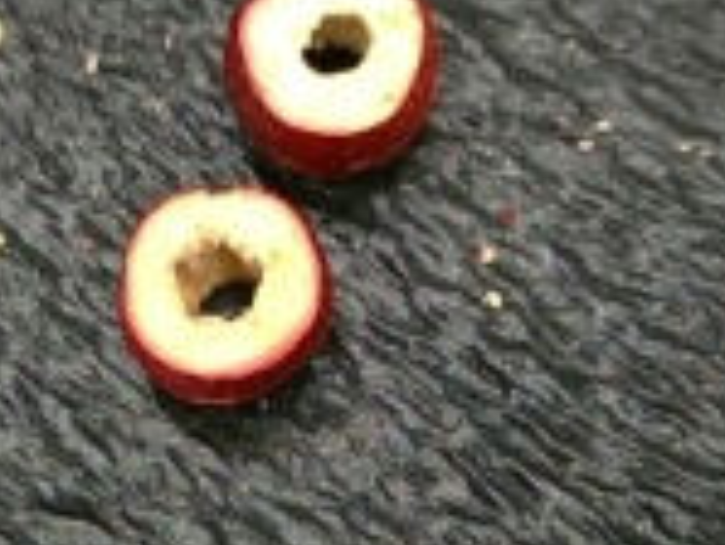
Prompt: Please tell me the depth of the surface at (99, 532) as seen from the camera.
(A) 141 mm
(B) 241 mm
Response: (A) 141 mm

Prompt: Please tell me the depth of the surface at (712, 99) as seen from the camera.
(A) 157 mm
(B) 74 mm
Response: (A) 157 mm

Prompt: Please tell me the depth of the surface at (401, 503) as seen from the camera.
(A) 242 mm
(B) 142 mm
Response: (B) 142 mm

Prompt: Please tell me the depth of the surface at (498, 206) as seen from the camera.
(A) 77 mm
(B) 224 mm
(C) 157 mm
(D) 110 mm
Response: (C) 157 mm

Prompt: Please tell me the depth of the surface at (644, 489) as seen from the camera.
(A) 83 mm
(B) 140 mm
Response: (B) 140 mm

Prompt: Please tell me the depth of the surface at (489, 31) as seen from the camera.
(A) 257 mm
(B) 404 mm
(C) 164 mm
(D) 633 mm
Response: (C) 164 mm

